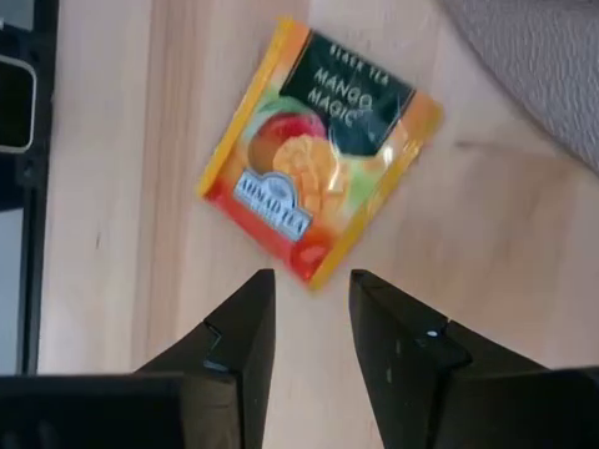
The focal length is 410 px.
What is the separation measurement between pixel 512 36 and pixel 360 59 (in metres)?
0.044

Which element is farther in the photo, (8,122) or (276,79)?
(8,122)

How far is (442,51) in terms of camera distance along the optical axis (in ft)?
0.417

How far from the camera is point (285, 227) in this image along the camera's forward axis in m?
0.150

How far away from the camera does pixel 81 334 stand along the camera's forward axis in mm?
204

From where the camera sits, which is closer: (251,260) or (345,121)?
(345,121)

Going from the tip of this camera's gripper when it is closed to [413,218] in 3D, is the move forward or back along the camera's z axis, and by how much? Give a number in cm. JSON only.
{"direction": "forward", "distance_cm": 2.4}

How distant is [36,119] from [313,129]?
0.146 m

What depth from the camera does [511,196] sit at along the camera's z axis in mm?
122

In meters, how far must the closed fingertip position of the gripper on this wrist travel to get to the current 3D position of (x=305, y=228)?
0.040

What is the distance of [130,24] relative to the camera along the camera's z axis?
0.587 feet

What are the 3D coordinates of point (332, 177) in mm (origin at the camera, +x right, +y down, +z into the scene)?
(11, -16, 141)

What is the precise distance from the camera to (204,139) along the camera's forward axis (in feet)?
0.544

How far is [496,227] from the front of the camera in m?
0.124

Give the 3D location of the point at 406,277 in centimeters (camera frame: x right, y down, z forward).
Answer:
(3.5, 1.7, 13.6)

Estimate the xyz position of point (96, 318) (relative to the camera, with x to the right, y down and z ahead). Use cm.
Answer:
(-10.2, 4.7, 19.9)

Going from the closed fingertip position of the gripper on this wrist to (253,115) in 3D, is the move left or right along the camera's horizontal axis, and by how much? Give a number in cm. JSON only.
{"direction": "left", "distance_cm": 2.3}

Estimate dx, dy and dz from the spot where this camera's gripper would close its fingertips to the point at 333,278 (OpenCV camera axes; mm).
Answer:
(7, 1, 37)

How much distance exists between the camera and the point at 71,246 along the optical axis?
203 mm

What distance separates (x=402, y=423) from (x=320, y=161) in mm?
89

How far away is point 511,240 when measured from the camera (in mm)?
123

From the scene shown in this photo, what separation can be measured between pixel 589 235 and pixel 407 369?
77 millimetres

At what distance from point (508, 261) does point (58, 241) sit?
207mm

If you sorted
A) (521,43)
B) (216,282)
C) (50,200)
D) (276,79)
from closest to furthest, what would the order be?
(521,43) → (276,79) → (216,282) → (50,200)

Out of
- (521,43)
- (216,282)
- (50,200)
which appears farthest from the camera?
(50,200)

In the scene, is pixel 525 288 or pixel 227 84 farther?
pixel 227 84
